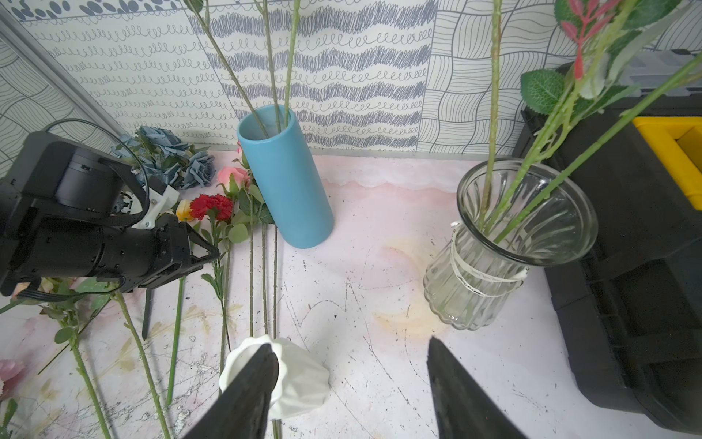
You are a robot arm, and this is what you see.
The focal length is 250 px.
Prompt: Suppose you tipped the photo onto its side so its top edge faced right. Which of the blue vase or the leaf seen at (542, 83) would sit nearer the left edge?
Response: The blue vase.

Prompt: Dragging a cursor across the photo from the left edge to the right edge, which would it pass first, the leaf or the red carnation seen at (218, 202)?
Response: The red carnation.

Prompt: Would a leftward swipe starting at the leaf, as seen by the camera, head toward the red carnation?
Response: Yes.

